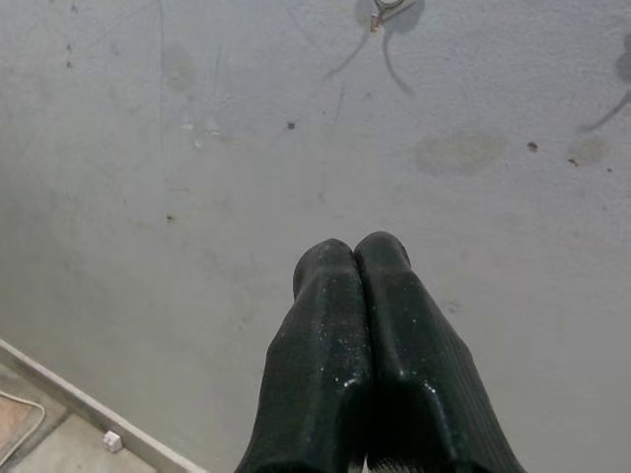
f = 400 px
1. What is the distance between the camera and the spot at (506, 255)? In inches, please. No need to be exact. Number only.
14
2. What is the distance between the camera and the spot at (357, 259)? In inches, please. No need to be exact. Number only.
4
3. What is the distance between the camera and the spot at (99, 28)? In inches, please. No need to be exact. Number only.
19
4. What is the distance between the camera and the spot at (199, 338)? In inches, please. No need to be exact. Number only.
24
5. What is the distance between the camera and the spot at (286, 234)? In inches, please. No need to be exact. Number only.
18
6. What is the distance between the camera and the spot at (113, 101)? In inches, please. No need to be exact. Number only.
21
